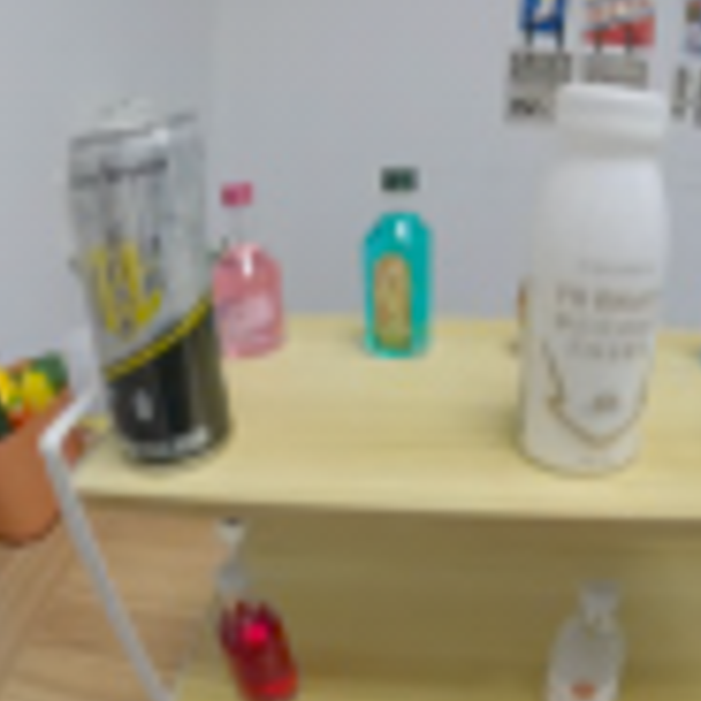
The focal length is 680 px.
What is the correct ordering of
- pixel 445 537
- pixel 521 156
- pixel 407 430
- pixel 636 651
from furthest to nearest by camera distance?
pixel 521 156 > pixel 445 537 > pixel 636 651 > pixel 407 430

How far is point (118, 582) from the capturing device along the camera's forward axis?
0.696 m

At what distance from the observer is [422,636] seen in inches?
15.44

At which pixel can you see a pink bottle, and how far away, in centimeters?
[247,285], 37.0 centimeters

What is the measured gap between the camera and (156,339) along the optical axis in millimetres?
256

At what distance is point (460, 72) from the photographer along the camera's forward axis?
1.867 meters

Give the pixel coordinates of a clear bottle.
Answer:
(582,651)

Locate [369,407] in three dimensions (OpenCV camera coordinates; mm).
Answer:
(9, 27, 318)

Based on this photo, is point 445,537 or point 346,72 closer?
point 445,537

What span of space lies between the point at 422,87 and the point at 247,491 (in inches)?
73.64

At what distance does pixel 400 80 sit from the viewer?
6.289ft

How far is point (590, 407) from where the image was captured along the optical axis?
23.7cm

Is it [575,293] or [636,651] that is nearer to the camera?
[575,293]

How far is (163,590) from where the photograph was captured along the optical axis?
680 millimetres

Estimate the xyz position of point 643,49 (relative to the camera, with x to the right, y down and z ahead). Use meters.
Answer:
(0.792, -0.936, 1.704)

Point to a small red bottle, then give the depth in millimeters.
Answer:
(255, 643), 329 millimeters

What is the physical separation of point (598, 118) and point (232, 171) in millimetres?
2064

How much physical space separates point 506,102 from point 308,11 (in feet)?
2.256

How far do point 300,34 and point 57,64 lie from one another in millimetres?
895

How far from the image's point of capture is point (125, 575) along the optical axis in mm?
708

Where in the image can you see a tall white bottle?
[590, 308]

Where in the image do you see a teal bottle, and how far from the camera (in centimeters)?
(392,262), 34.4 centimeters

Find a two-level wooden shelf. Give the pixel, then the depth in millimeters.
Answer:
[369,476], 265 millimeters
